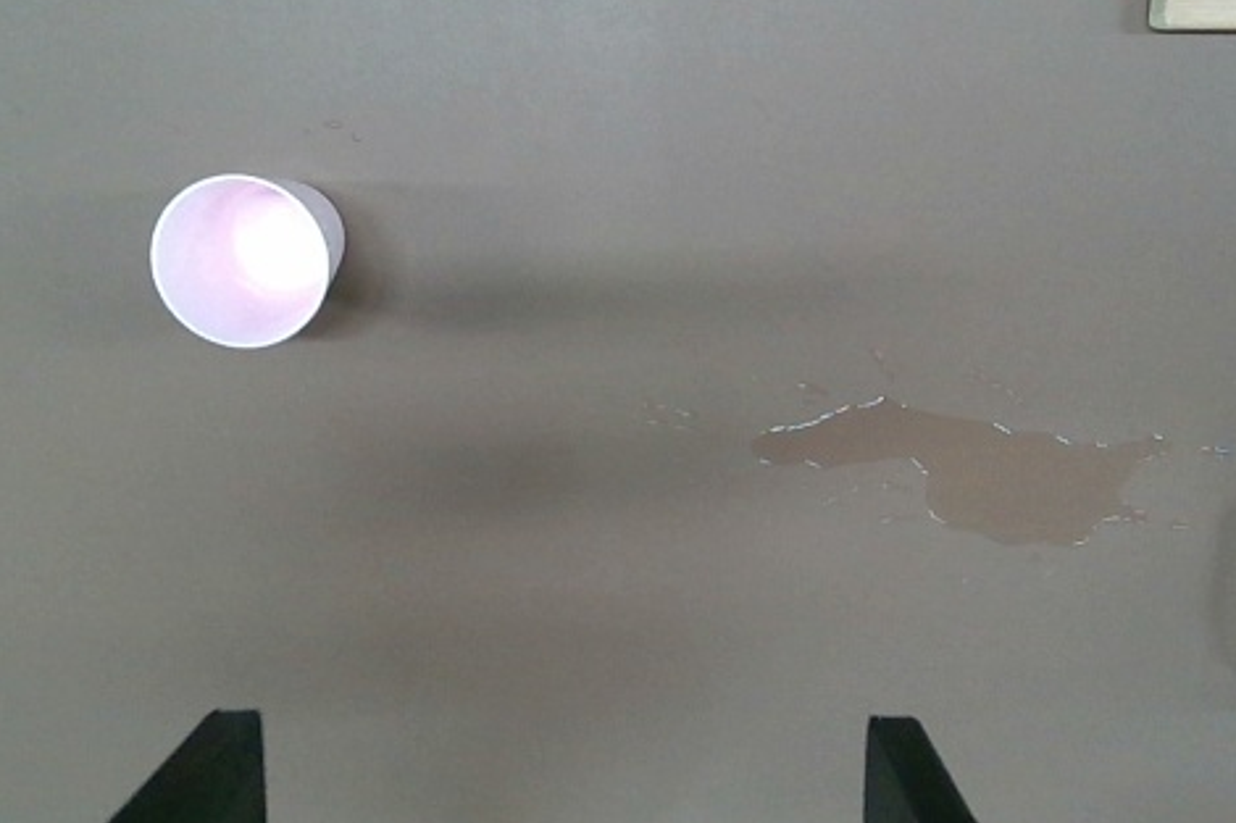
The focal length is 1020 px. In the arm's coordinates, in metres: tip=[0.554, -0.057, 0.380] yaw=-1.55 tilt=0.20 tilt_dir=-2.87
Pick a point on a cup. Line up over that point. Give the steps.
Cup: pixel (243, 258)
Going straight down, the gripper lands at: (574, 265)
Offset right in the picture ~ -0.166 m
Offset up in the picture ~ 0.012 m
Picture right, in the arm's axes = (cos(yaw), sin(yaw)) = (cos(-1.55), sin(-1.55)) = (0.021, -1.000)
Picture up, in the arm's axes = (-sin(yaw), cos(yaw)) = (1.000, 0.021)
Move = offset right * picture right + offset up * picture up = -0.166 * (0.021, -1.000) + 0.012 * (1.000, 0.021) = (0.009, 0.166) m
Goal = tip + move = (0.554, -0.057) + (0.009, 0.166) = (0.563, 0.109) m
Length of the move = sqrt(0.009**2 + 0.166**2) = 0.166 m
Lined up to begin with (within 0.02 m)? 0.166 >= 0.02, so no
